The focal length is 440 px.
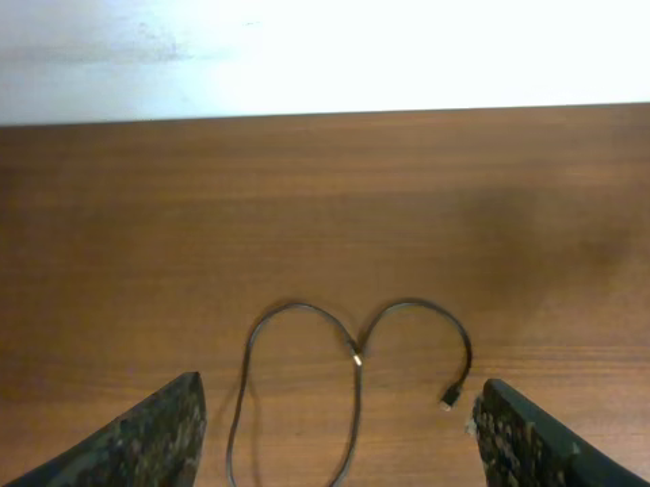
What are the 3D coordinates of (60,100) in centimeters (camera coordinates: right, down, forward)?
(-40.4, -21.9, 69.2)

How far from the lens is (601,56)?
60.3cm

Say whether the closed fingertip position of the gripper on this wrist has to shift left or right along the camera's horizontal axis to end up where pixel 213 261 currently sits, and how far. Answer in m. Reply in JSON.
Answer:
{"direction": "left", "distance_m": 0.158}

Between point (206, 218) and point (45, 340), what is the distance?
25.8cm

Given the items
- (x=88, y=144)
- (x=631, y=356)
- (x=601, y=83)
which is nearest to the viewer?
(x=631, y=356)

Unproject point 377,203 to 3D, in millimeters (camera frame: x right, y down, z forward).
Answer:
(77, -58, 642)

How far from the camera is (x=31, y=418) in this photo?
548 millimetres

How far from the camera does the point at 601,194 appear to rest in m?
0.626

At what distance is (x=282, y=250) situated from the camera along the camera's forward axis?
0.620 metres

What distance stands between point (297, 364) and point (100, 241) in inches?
13.23

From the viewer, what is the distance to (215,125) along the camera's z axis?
717mm

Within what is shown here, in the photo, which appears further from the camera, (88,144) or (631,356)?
(88,144)

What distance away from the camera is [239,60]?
24.30 inches

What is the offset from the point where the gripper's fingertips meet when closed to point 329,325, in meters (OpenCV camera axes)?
(0.002, 0.072, 0.477)

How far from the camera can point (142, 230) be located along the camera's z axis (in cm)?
64.7

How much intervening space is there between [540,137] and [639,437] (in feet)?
1.433

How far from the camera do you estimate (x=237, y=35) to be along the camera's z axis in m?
0.579

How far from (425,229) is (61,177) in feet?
1.828

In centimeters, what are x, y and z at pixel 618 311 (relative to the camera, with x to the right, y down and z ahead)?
(38.6, 9.0, 55.4)

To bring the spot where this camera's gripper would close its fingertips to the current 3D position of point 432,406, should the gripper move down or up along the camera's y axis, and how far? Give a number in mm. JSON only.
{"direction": "down", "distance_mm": 163}

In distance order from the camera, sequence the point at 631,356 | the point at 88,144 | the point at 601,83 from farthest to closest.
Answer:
the point at 88,144 → the point at 601,83 → the point at 631,356

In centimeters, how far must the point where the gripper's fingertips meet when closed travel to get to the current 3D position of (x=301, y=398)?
47.0

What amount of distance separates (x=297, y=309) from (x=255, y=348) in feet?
0.238

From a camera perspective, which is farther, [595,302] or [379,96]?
[379,96]

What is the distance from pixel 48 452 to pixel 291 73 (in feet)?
1.889

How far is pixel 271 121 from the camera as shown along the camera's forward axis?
713 mm

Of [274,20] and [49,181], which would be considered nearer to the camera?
[274,20]
